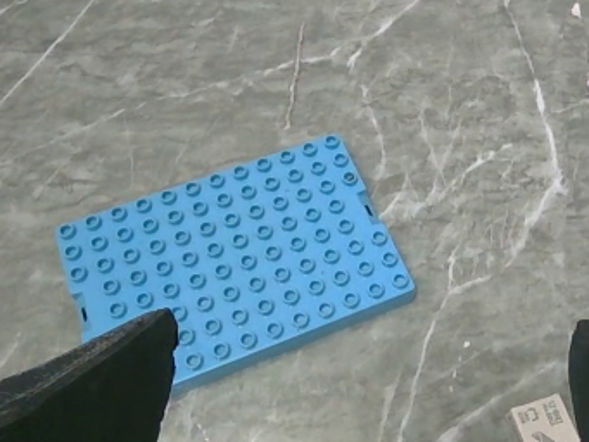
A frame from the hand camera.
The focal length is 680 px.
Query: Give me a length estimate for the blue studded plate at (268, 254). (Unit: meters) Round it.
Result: 0.19
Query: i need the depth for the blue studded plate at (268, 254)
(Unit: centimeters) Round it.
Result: 42
